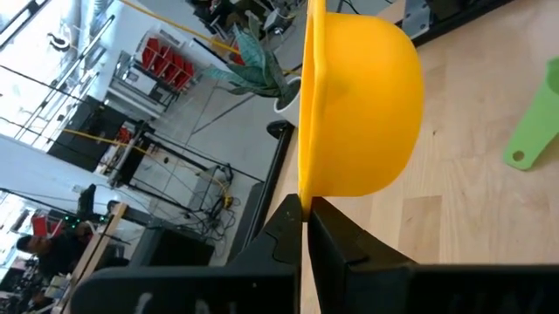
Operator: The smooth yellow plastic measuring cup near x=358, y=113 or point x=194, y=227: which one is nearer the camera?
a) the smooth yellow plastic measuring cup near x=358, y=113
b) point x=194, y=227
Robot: a
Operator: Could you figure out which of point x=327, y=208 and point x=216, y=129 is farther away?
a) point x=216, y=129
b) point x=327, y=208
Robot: a
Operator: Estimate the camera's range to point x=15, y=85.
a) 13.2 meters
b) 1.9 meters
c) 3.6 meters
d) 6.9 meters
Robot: c
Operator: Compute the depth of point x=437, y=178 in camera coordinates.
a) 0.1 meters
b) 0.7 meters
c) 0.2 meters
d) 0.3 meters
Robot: d
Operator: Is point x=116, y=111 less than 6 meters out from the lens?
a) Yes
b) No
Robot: a
